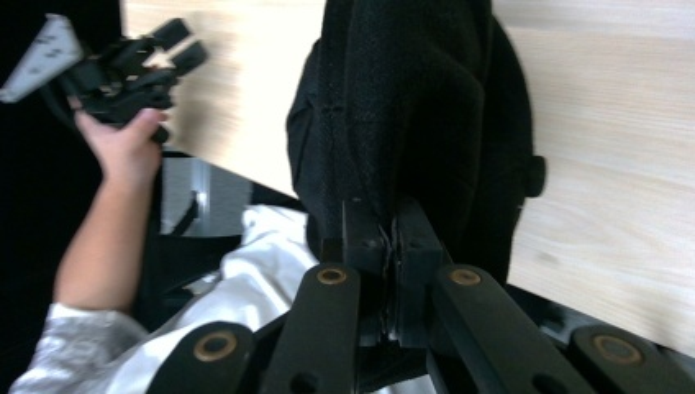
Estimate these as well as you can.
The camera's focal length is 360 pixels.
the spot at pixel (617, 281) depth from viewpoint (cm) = 25
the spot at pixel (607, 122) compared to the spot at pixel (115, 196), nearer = spot at pixel (607, 122)
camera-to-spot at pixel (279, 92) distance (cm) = 38
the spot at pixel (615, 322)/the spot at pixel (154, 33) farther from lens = spot at pixel (154, 33)
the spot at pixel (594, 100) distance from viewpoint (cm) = 23
